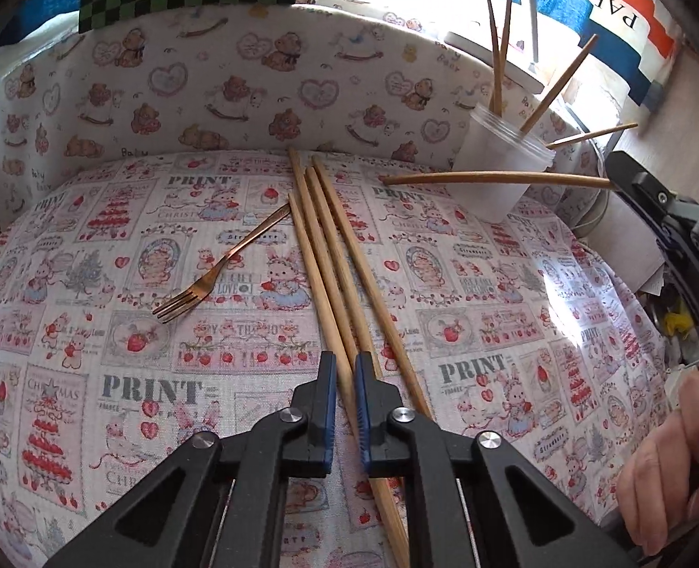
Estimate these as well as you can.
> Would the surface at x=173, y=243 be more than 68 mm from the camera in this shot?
yes
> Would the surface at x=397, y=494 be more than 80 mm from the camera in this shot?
yes
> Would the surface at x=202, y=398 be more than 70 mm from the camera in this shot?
yes
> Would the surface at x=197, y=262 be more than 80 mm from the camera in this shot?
yes
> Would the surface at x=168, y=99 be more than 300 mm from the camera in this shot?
no
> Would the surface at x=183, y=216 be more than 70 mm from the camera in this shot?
yes
